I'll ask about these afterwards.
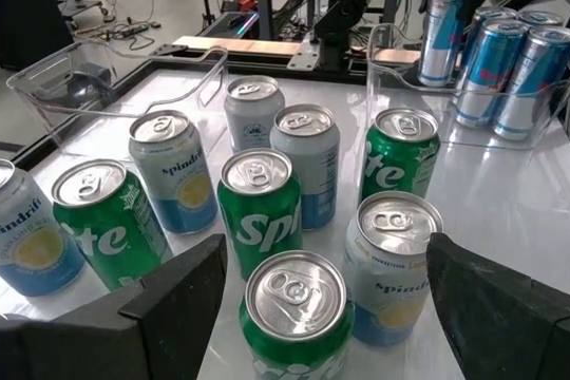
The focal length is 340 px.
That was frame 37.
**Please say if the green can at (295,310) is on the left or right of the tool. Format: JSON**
{"answer": "left"}

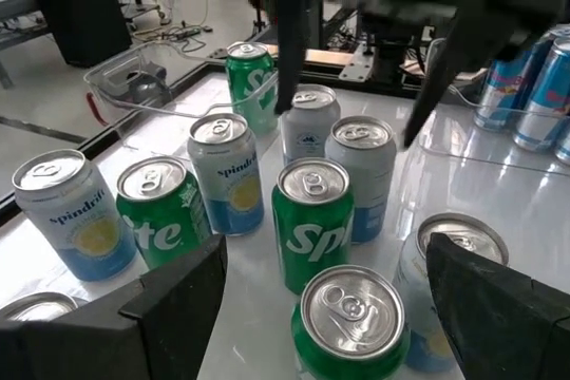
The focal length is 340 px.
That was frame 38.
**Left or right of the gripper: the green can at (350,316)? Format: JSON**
{"answer": "right"}

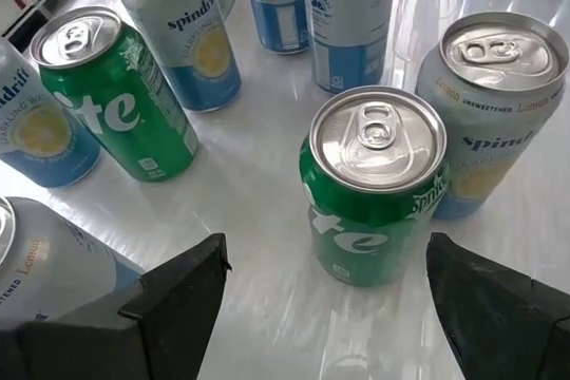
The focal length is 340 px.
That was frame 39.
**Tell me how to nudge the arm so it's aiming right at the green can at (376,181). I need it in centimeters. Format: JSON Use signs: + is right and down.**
{"right_cm": 2.0, "down_cm": -1.4}

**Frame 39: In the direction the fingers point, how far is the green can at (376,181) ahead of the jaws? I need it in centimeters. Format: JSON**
{"answer_cm": 3.0}

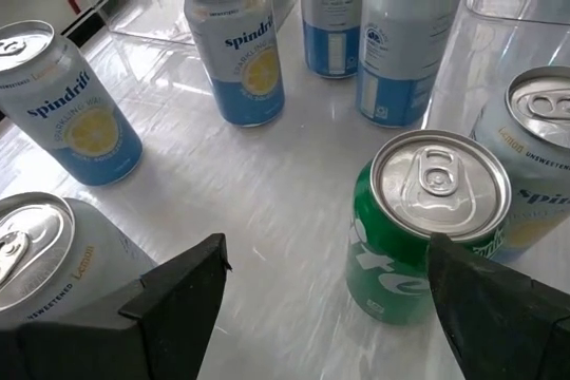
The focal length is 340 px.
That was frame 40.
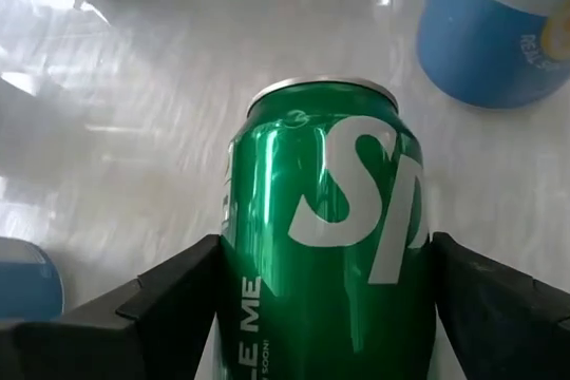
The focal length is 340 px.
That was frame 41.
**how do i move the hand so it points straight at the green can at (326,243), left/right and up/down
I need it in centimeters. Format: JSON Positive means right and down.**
{"right_cm": -0.3, "down_cm": -1.6}

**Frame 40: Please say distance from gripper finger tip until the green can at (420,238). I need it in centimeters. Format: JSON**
{"answer_cm": 4.3}

